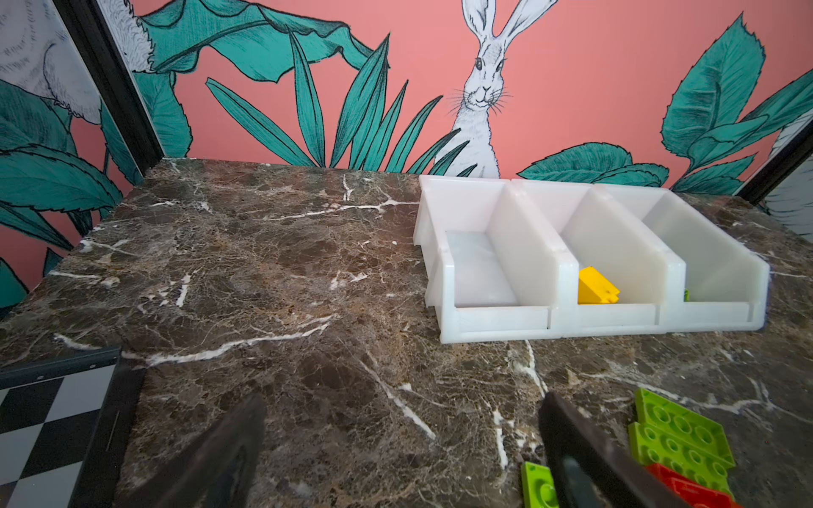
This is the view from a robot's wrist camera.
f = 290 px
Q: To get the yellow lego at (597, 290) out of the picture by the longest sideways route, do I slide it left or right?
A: Left
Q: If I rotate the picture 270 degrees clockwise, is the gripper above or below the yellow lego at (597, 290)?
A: Below
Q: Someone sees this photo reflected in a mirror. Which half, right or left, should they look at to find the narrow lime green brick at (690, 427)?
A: Left
